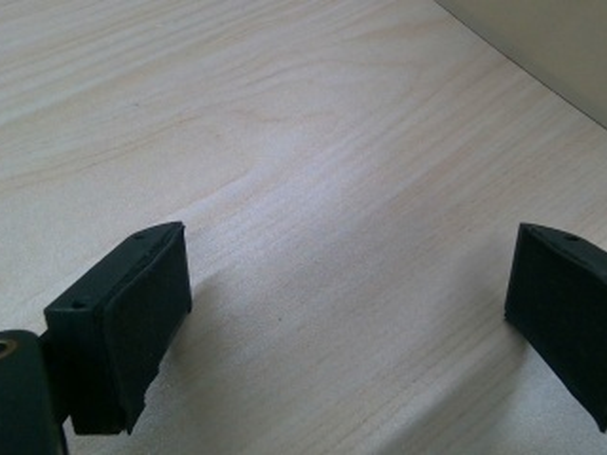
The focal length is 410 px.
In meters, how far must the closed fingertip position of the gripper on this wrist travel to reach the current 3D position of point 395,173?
0.027

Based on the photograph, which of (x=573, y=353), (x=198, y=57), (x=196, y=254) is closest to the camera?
(x=573, y=353)

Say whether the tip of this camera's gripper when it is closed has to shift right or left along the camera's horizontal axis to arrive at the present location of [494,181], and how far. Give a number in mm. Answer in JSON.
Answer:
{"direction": "right", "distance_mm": 41}

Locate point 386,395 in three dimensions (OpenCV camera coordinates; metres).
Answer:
(0.018, 0.037, 0.090)

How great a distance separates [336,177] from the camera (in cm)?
11.6

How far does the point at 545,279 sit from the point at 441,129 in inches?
2.45

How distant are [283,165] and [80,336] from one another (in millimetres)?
72

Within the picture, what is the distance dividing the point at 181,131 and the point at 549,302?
10.5 cm

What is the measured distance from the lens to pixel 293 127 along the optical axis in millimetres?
124

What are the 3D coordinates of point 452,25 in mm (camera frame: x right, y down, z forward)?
(54, -73, 146)

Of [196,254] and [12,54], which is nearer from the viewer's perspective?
[196,254]

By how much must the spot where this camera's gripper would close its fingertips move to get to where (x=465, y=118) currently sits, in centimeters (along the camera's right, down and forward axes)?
(3.7, -4.1, 1.2)

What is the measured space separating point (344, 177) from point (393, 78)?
0.042 meters

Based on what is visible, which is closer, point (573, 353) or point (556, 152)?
point (573, 353)

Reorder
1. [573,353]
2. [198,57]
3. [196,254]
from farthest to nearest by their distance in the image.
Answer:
[198,57] → [196,254] → [573,353]

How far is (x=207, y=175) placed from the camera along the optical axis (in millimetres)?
117

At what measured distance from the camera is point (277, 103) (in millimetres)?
129

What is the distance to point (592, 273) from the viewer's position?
2.56 inches

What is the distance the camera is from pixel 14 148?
12.2cm

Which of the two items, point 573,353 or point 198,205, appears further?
point 198,205

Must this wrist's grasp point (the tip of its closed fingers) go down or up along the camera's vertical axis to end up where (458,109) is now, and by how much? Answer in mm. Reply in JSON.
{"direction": "up", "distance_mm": 45}

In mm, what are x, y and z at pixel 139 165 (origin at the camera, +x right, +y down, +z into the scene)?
(-47, -18, 119)

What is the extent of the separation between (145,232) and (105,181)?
0.041 meters

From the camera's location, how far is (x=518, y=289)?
8.4 cm

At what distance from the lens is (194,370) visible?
0.305 ft

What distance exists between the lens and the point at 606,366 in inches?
2.45

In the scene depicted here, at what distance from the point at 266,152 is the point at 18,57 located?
0.094 m
